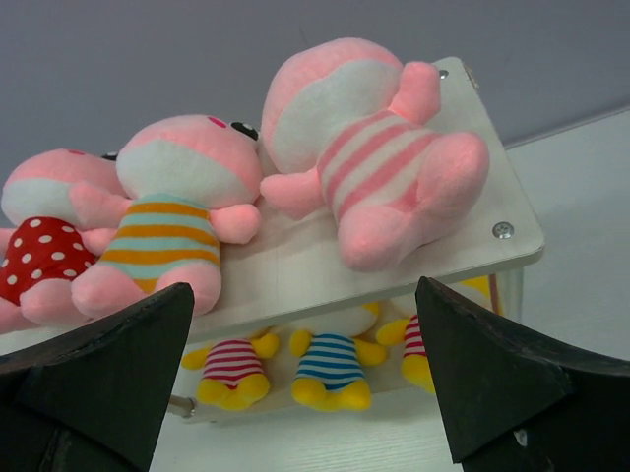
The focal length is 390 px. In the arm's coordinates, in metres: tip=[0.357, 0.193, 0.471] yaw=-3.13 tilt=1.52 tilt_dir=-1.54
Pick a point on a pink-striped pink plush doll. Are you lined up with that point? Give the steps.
Pink-striped pink plush doll: pixel (350, 147)
Going straight down, the gripper lands at: (463, 451)
Error right in the picture ~ 0.015 m (as if seen from straight overhead; perspective puts the point's pixel left of the landing spot)
Error up in the picture ~ 0.106 m
Picture right, in the arm's axes = (cos(yaw), sin(yaw)) = (cos(-3.13), sin(-3.13)) = (-1.000, -0.012)
Picture up, in the arm's axes = (-sin(yaw), cos(yaw)) = (0.012, -1.000)
Move = error right * picture right + error up * picture up = 0.015 * (-1.000, -0.012) + 0.106 * (0.012, -1.000) = (-0.014, -0.106) m
New position = tip + move = (0.357, 0.193) + (-0.014, -0.106) = (0.343, 0.087) m
Distance to move = sqrt((-0.014)**2 + (-0.106)**2) = 0.107 m
Lined up (within 0.02 m)? 0.107 >= 0.02, so no
